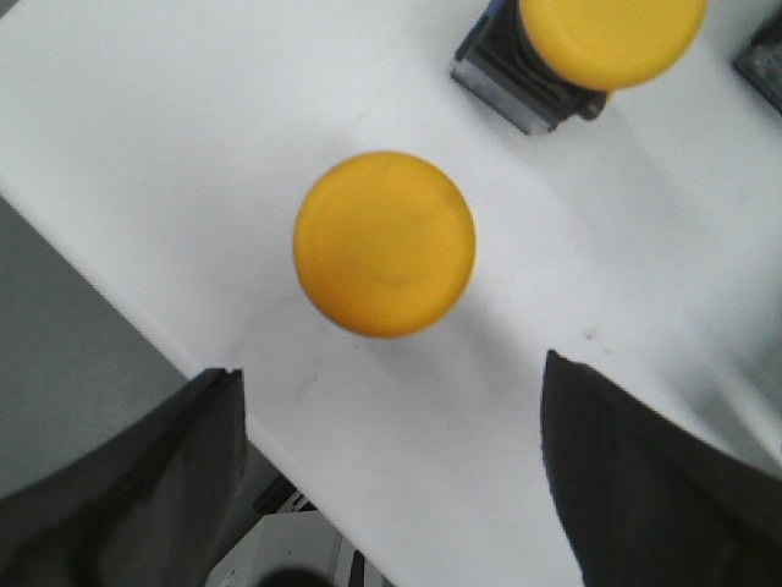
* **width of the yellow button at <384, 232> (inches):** 1.5
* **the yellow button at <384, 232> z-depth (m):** 0.122
